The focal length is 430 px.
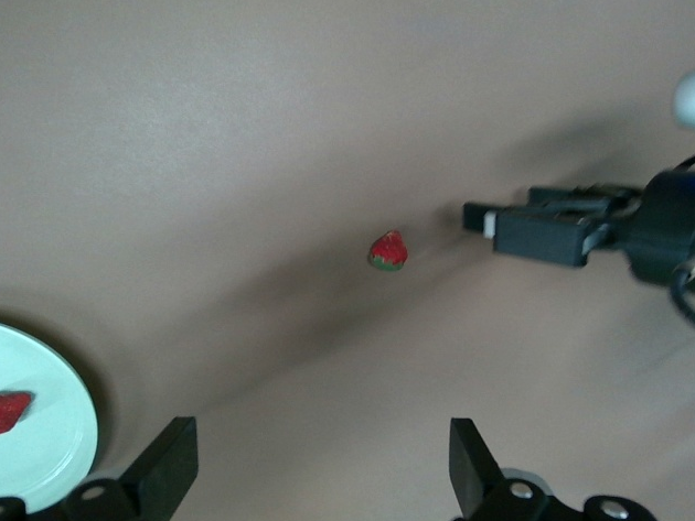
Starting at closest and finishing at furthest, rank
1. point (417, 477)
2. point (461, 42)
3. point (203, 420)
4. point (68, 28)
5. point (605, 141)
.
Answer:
1. point (68, 28)
2. point (461, 42)
3. point (203, 420)
4. point (605, 141)
5. point (417, 477)

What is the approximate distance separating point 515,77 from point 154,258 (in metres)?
0.350

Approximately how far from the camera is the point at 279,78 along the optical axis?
1.117 feet

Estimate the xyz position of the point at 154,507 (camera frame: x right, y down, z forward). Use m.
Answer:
(-0.053, 0.069, 0.117)

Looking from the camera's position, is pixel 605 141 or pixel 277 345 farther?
pixel 605 141

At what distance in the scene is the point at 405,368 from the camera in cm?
42.4

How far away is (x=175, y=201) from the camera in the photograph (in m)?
0.345

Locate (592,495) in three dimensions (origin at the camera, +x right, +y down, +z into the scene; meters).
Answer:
(0.305, 0.293, 0.521)

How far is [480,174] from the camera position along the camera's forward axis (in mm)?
396

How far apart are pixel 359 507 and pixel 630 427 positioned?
34.4cm

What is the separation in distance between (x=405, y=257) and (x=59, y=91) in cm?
29.5

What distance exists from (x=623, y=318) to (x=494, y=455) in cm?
21.0

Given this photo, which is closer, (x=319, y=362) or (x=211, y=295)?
(x=211, y=295)

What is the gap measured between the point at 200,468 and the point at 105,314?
6.73 inches

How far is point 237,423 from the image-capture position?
39.9 cm

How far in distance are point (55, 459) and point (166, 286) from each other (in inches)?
6.88

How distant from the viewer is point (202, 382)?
1.255 feet

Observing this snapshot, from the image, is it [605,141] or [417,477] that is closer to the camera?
[605,141]

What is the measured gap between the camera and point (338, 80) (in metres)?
0.350

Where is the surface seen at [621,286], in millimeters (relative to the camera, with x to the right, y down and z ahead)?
(299, 29, 460)

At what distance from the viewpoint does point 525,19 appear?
37.2 cm

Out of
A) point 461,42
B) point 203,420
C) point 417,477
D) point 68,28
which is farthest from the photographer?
point 417,477

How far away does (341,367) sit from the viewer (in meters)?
0.409
